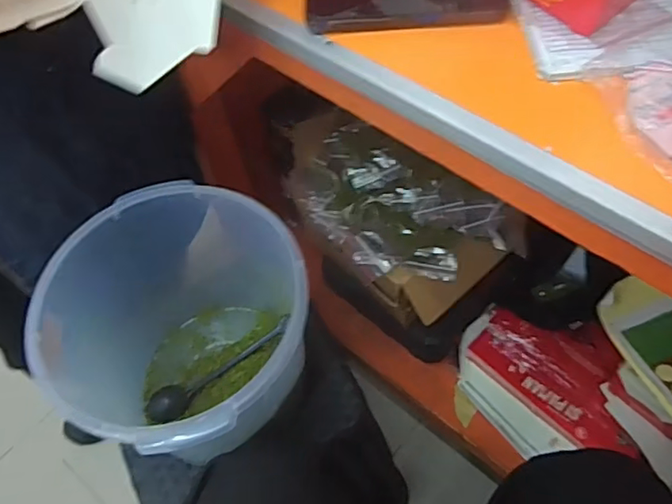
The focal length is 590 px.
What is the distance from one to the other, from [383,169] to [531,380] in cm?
40.6

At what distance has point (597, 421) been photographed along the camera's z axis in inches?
35.57

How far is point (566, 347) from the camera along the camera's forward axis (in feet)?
3.102

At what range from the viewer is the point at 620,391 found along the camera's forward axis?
0.876 meters

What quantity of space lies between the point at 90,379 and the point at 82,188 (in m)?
0.201

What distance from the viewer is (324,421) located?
0.698 metres

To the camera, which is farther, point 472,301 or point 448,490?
point 448,490

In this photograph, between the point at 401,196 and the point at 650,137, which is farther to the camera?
the point at 401,196

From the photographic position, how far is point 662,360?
2.551ft

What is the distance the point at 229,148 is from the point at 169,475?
457 mm

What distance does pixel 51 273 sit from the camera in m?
0.546

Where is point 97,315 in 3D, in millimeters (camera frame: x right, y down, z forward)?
(-252, 67, 625)

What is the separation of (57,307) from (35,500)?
42.45 inches

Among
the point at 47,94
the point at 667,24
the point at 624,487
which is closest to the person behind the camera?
the point at 667,24

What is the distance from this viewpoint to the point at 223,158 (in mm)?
880

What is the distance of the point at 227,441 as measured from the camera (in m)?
0.572

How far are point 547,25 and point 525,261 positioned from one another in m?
0.576

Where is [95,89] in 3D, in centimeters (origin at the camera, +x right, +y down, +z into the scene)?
(-24.2, -16.4, 59.6)

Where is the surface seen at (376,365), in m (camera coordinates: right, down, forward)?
(0.072, 0.200, 1.039)

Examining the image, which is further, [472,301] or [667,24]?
[472,301]

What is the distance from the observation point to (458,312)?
1.021 metres

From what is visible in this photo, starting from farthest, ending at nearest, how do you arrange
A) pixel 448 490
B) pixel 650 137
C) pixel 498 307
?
1. pixel 448 490
2. pixel 498 307
3. pixel 650 137

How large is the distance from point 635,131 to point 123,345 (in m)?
0.559
